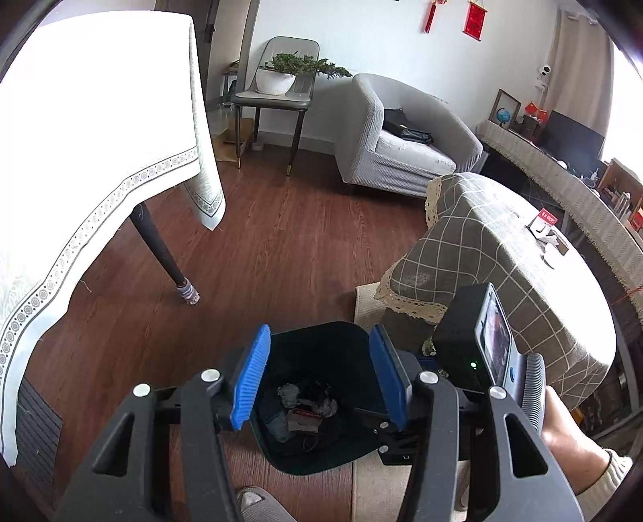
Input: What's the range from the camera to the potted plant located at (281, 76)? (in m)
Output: 1.006m
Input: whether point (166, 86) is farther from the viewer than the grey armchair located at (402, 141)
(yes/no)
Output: No
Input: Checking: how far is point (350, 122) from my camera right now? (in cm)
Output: 106.9cm
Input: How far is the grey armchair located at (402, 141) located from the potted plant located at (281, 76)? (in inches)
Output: 28.2in
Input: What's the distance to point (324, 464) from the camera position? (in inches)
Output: 11.1in
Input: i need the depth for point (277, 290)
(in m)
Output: 0.782m
